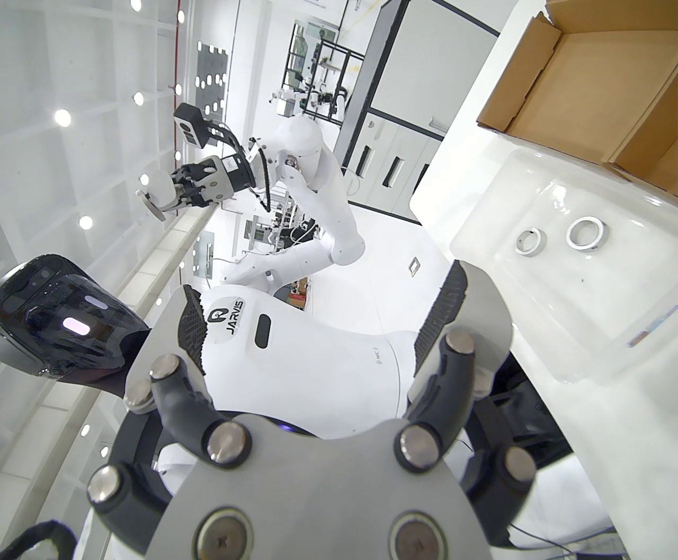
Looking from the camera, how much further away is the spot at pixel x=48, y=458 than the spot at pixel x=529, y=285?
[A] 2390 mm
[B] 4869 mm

A

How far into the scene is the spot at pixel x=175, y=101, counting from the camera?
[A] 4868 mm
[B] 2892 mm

A

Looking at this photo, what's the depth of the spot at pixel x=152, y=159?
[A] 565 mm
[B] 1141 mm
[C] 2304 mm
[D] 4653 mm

D

